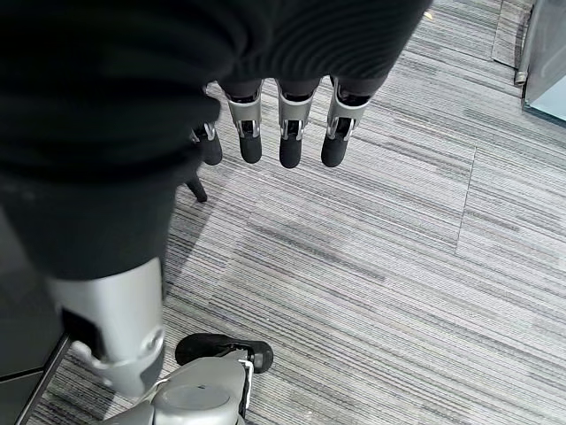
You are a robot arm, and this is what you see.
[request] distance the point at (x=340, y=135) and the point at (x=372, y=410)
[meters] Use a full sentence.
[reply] The point at (x=340, y=135) and the point at (x=372, y=410) are 0.571 meters apart.
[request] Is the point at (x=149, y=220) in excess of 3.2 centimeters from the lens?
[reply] Yes.
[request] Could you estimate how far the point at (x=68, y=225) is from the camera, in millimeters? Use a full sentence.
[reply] The camera sees the point at (x=68, y=225) at a depth of 57 millimeters.
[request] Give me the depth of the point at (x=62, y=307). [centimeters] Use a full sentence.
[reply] The z-distance from the camera to the point at (x=62, y=307) is 7.0 centimeters.
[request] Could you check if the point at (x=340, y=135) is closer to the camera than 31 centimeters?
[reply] Yes.
